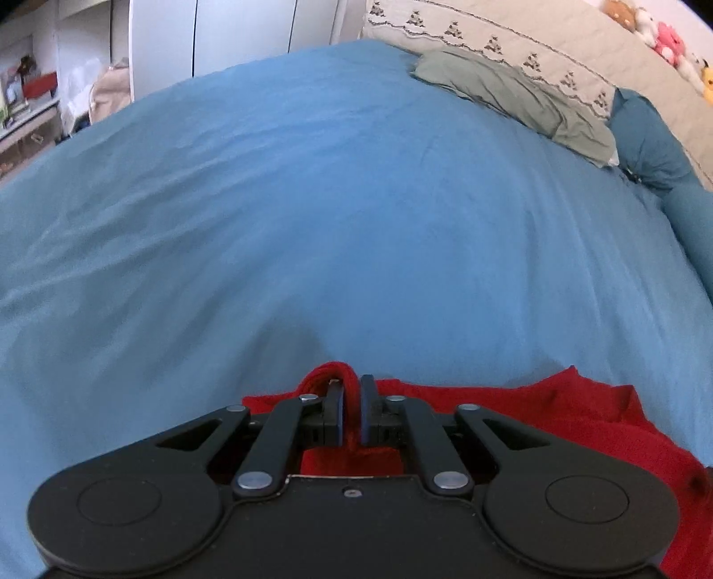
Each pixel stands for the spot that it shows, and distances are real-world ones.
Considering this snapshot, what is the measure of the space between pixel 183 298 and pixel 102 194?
0.16 metres

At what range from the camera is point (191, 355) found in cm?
16.6

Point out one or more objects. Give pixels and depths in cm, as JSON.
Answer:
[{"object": "red garment", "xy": [579, 414], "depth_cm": 19.0}, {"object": "blue bed cover", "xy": [357, 214], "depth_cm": 27.0}]

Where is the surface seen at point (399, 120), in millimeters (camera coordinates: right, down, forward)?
(68, -289, 440)

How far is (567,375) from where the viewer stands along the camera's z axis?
0.20 meters

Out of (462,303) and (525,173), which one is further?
(525,173)

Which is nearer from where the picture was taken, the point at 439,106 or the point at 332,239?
the point at 332,239

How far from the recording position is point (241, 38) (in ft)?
2.06

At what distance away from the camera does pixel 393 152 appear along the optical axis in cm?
36.1

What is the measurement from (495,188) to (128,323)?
408 millimetres

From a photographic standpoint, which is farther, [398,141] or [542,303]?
[398,141]

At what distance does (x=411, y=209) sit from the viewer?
29.2 centimetres

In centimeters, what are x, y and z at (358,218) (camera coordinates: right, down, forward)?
(0.3, -7.6, 26.6)

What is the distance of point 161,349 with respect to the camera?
0.533ft

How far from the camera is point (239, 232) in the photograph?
22.8 centimetres

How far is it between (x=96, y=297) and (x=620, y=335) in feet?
1.49

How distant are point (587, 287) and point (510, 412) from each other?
20.9 cm

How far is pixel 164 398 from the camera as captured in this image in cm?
14.7
